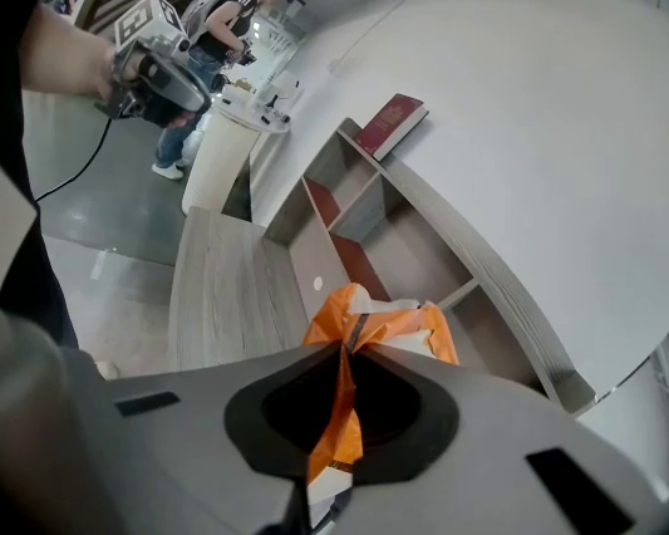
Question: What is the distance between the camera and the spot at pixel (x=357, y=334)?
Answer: 10.7cm, roughly.

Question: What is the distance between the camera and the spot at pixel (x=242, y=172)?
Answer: 186.5cm, roughly.

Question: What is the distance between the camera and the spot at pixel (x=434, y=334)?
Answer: 12.0cm, roughly.

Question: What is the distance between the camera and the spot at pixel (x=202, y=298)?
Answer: 50.3cm, roughly.

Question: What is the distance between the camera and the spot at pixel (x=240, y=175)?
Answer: 182.1cm, roughly.

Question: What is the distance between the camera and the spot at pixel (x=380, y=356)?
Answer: 8.6cm, roughly.

